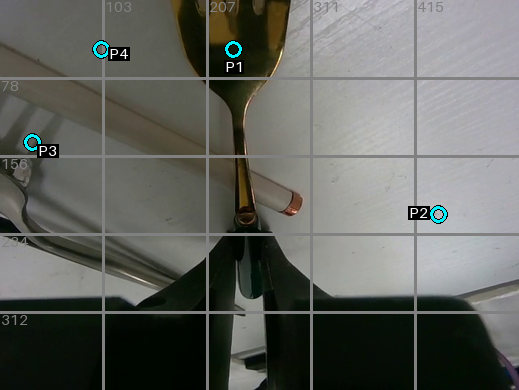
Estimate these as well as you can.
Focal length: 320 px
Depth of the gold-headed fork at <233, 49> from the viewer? ~3.0 inches.
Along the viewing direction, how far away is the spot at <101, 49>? ~3.0 inches.
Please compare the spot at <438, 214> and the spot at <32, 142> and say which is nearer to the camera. The spot at <32, 142>.
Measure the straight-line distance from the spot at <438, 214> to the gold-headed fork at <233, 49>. ~5.2 inches.
